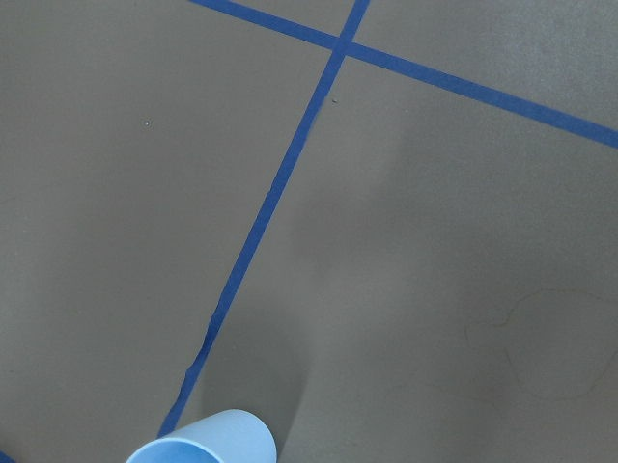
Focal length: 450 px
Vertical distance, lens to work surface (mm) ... 301
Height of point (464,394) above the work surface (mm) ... 0
